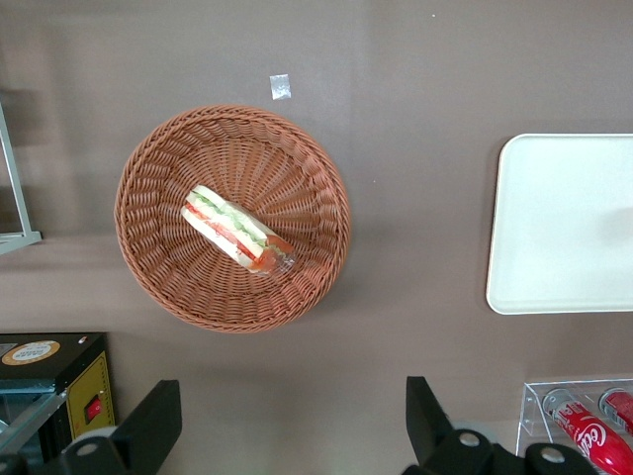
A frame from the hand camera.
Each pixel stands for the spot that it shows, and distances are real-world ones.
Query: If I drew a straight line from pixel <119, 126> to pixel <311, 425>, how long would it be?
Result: Roughly 52.7 centimeters.
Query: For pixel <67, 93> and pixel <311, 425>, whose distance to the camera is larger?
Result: Pixel <311, 425>.
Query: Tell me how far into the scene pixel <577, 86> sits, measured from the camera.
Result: Roughly 51.5 centimeters.
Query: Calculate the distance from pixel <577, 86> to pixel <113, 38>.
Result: Roughly 61.0 centimeters.
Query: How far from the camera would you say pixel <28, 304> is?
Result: Roughly 55.5 centimeters.
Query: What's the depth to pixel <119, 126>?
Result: Roughly 50.3 centimeters.
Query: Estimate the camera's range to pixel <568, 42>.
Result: Roughly 50.2 centimeters.
